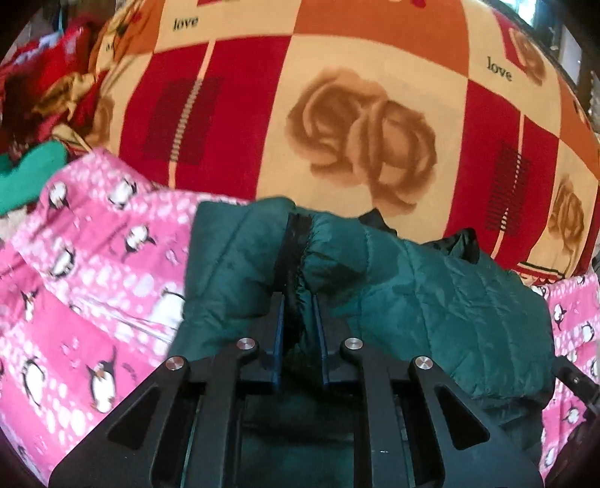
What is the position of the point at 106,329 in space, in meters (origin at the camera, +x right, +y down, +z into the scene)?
(-0.167, 0.073, 0.142)

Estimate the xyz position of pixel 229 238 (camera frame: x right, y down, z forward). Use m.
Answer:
(-0.050, -0.005, 0.167)

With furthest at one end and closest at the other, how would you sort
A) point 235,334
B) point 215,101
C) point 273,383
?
point 215,101
point 235,334
point 273,383

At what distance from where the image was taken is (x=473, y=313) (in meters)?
0.140

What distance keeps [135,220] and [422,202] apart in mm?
367

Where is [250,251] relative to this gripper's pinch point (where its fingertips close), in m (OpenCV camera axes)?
(-0.033, -0.031, 0.033)

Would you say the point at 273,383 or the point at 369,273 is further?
the point at 369,273

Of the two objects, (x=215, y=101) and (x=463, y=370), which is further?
(x=215, y=101)

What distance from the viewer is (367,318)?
0.130m

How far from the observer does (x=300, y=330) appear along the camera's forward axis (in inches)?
4.48

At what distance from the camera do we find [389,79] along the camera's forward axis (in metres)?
0.220

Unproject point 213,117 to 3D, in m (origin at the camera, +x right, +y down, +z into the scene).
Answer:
(-0.114, -0.176, 0.267)

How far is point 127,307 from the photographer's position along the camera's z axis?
0.158 metres

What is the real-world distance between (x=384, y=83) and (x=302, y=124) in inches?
4.85

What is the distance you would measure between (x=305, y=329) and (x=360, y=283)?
0.157 feet

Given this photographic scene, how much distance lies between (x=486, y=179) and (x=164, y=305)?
41.8 cm

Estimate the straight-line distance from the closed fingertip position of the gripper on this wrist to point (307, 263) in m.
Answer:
0.026

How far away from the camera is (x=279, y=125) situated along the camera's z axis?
0.852ft

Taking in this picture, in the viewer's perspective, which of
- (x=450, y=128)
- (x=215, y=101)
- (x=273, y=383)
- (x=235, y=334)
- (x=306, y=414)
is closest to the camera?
(x=273, y=383)

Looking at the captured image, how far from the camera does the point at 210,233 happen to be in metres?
0.170

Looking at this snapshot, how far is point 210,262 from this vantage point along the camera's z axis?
0.501ft

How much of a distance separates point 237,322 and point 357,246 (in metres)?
0.091

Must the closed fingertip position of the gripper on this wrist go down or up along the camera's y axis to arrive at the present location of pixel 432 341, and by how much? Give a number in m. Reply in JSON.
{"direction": "down", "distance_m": 0.027}

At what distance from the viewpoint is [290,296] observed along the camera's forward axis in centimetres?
12.0

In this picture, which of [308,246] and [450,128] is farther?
[450,128]

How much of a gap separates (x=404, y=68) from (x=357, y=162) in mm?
154

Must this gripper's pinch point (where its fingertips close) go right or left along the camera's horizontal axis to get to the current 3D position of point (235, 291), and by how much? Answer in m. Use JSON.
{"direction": "left", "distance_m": 0.039}
